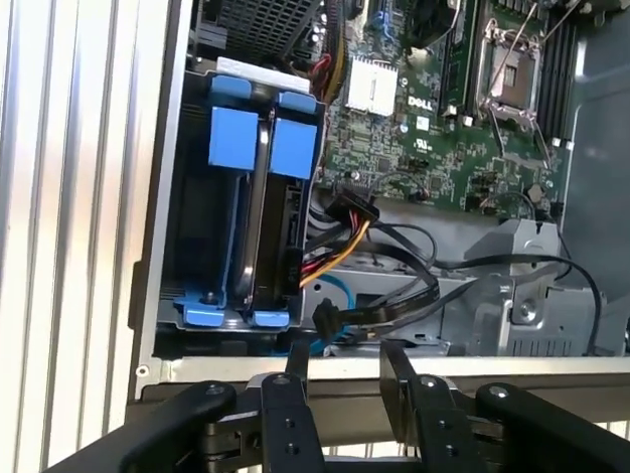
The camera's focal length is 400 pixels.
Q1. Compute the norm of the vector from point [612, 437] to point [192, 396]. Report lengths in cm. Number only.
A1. 10.0

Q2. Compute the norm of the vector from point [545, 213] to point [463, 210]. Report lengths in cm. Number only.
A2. 10.6

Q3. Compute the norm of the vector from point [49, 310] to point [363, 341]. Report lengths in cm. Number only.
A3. 24.1

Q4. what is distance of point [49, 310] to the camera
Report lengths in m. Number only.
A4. 0.304

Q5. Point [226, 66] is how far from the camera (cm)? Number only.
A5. 17.9

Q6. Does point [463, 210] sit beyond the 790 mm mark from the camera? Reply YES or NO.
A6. NO

